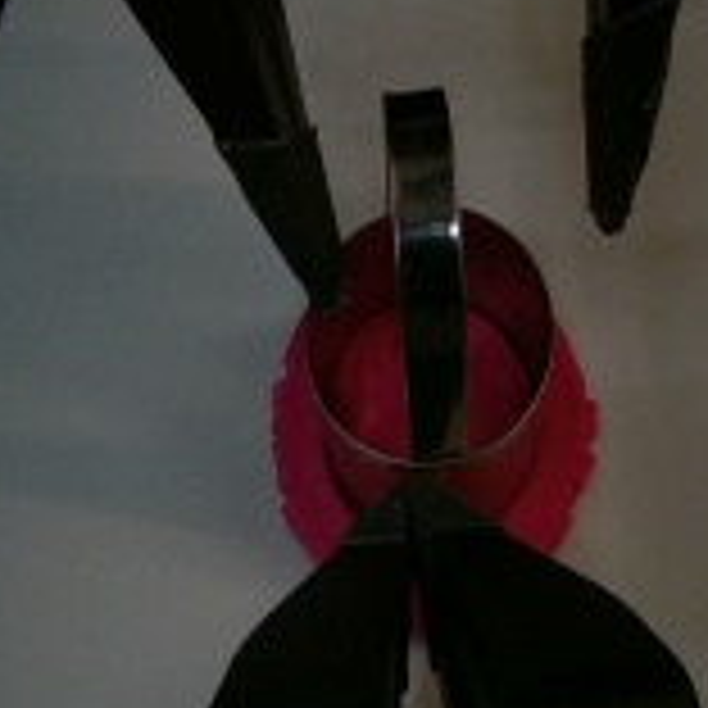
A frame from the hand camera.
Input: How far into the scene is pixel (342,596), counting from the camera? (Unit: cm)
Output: 9.6 cm
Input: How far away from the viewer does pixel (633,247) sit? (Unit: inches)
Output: 8.0 in
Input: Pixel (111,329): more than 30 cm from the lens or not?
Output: no
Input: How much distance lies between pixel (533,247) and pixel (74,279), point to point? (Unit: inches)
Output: 5.5 in
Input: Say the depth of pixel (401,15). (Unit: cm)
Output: 26.2 cm
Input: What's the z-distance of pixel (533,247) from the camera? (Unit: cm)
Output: 20.8 cm
